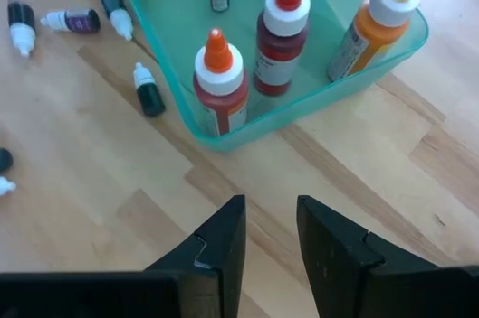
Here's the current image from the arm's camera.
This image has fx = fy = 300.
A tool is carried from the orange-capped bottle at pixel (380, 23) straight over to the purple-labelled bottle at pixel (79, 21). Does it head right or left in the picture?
left

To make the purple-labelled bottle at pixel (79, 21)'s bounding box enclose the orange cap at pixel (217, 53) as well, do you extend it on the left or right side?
right

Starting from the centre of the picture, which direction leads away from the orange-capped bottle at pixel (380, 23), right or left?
left

